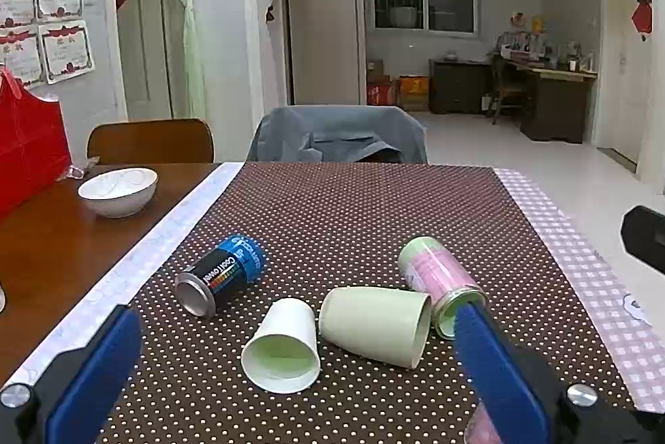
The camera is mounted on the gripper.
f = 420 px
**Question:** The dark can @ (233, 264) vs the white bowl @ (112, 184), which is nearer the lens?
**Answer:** The nearer one is the dark can.

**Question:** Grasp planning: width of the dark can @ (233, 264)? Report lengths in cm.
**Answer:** 6.0 centimeters wide.

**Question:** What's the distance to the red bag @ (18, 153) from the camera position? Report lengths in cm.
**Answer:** That's 86.0 centimeters.

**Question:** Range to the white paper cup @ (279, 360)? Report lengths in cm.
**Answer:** 39.9 centimeters, roughly.

